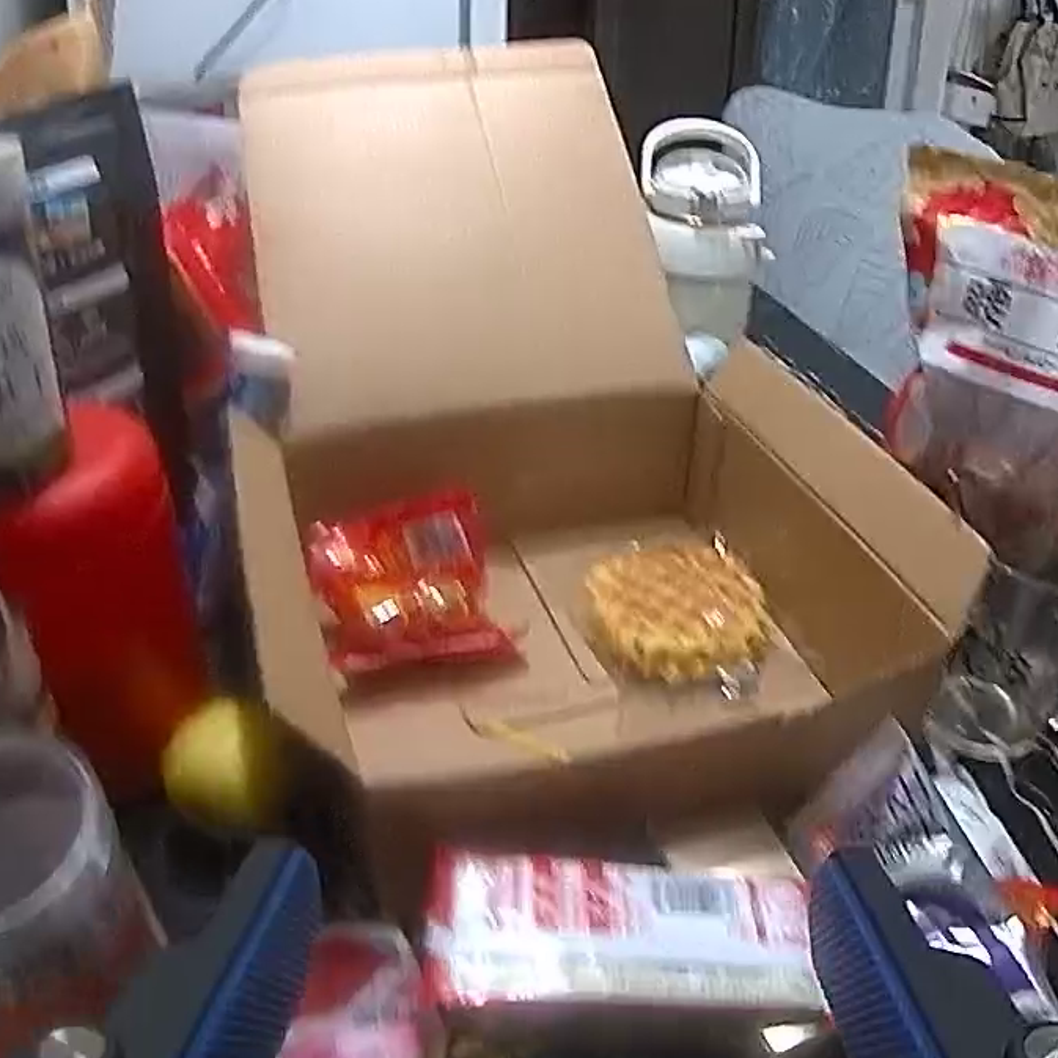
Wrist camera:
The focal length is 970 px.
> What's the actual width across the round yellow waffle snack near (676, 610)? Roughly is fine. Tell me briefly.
3 inches or so.
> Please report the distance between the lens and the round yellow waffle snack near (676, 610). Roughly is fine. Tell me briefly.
About 18 inches from the camera.
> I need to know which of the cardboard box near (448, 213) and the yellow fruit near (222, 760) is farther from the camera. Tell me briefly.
The cardboard box is further away.
